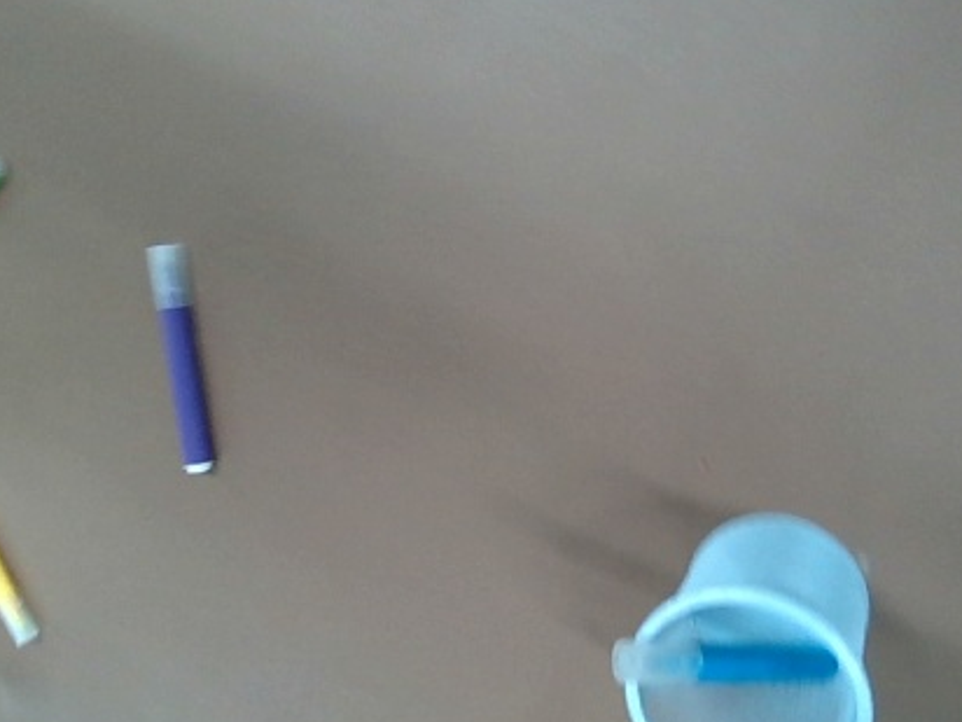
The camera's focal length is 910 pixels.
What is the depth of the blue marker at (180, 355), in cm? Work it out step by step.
Real size ≈ 13.1 cm
Edges: (165, 247), (198, 473)
Size in the image = √((198 − 165)² + (473 − 247)²) = 228 px
Depth = focal length × real size / size in the image = 910 × 13.1 / 228 = 52.3 cm
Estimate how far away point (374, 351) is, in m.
0.475
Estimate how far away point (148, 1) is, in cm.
48.1
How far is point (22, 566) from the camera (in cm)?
64.0
